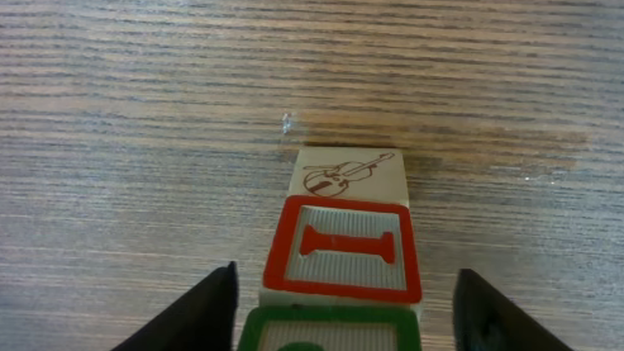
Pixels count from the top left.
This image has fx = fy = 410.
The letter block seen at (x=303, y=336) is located 2.9 cm from the end effector's fingertips.
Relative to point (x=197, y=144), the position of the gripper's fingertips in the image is lower.
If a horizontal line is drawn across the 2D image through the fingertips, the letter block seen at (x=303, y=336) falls below it.
